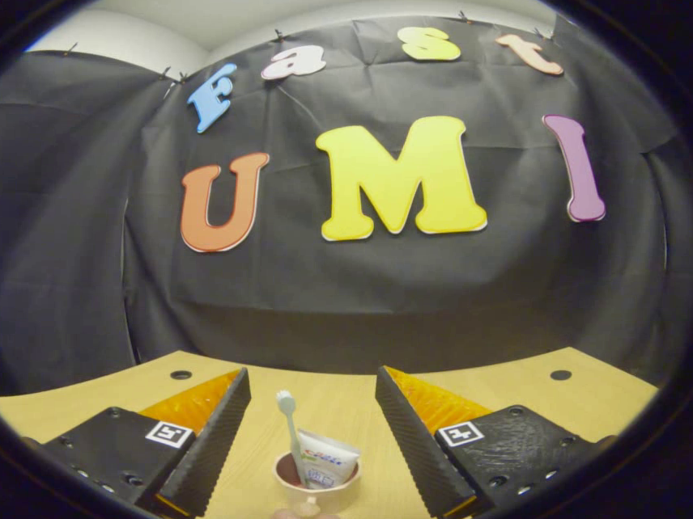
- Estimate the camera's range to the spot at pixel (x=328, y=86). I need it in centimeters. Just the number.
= 58.2
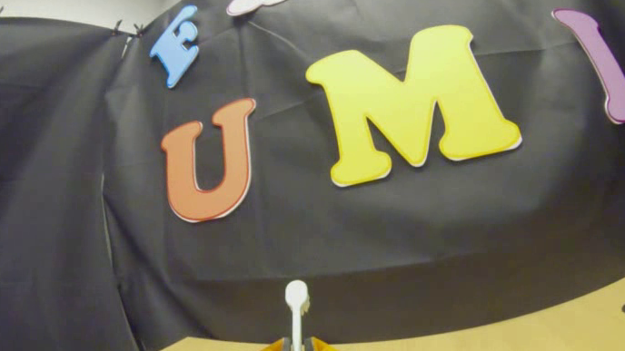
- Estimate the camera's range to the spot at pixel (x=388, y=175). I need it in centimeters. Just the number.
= 50.6
